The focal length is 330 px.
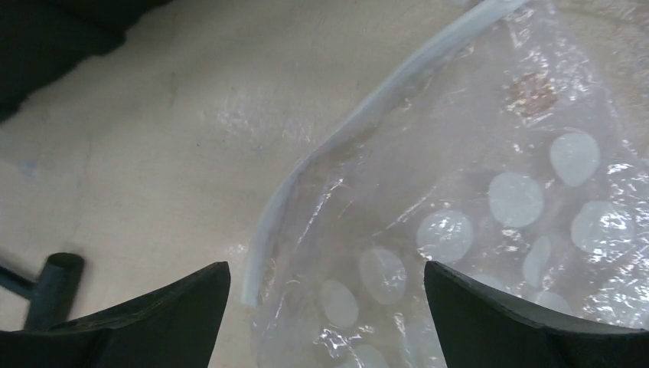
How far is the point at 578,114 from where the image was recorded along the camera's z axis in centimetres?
18.8

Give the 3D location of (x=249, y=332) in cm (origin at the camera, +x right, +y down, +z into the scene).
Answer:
(-5.8, 10.3, 23.7)

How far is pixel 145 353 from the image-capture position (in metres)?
0.079

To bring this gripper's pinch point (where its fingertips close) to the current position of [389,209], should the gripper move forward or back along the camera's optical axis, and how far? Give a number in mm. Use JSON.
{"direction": "forward", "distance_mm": 66}

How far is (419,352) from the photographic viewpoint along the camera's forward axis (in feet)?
0.709

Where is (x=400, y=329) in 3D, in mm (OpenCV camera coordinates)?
(46, 92, 217)

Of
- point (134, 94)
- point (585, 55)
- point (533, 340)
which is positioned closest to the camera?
point (533, 340)

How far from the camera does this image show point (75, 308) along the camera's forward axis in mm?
259

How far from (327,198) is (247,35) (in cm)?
12.0

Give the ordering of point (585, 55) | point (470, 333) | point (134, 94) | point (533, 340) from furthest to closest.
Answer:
point (134, 94) > point (585, 55) > point (470, 333) > point (533, 340)

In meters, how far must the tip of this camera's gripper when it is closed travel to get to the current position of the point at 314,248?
0.078

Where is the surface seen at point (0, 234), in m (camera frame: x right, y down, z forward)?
(-0.270, 0.038, 0.270)

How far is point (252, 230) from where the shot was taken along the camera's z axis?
230mm

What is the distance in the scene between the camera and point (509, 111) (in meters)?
0.195

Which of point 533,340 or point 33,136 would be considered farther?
point 33,136

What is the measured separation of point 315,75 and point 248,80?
0.151ft

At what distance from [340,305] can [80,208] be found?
0.694ft

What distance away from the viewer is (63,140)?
0.825ft

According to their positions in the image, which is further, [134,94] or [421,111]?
[134,94]

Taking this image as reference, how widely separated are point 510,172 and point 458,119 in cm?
4.3

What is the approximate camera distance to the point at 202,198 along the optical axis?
0.770ft

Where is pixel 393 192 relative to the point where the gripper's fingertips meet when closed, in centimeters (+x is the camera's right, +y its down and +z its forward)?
(4.2, -3.3, 6.4)

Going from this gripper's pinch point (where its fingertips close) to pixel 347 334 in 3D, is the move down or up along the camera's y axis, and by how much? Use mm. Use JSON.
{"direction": "down", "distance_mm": 63}

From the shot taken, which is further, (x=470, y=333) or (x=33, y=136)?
(x=33, y=136)

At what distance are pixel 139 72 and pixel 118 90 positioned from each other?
0.022 metres

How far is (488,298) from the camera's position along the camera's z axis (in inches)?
3.72

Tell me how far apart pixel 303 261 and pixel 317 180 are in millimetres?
56
